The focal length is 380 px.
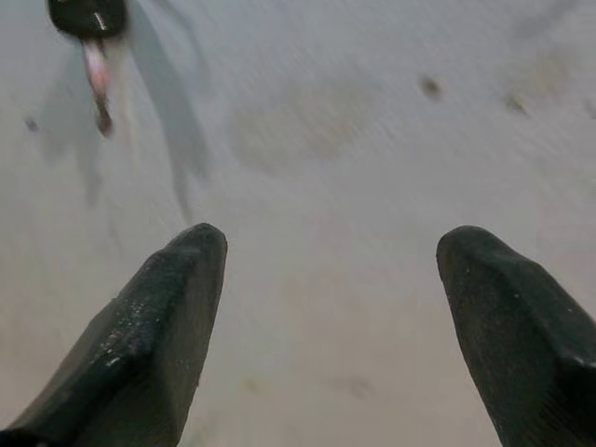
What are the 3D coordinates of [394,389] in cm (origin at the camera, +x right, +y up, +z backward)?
(5.7, -9.9, -22.0)

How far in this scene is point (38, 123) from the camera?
22.8 centimetres

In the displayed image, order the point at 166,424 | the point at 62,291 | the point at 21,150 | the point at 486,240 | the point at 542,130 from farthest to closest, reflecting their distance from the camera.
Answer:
the point at 62,291 → the point at 21,150 → the point at 542,130 → the point at 486,240 → the point at 166,424

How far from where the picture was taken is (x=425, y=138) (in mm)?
166

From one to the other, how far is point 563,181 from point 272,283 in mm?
152

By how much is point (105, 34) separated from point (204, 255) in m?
0.165

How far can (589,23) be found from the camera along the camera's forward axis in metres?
0.131

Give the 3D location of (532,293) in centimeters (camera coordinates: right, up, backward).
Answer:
(4.2, -1.3, -6.6)

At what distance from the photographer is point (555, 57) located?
138 mm

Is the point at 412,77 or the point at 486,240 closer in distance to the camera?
the point at 486,240

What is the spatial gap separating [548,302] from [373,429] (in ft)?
0.692

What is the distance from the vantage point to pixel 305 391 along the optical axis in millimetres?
247

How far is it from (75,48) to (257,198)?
0.125m

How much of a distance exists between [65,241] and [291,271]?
17.1cm

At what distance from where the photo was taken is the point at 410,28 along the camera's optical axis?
151mm

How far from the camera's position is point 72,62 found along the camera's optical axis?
20.3 cm

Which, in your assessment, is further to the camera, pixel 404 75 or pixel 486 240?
pixel 404 75

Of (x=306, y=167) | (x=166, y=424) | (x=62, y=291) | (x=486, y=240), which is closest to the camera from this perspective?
(x=166, y=424)

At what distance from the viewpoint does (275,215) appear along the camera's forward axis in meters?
0.205

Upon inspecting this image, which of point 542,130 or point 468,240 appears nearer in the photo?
point 468,240

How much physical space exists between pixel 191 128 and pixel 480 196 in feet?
0.481

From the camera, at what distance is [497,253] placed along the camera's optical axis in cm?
7.9

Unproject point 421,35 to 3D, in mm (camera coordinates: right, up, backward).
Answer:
(50, 74, -150)
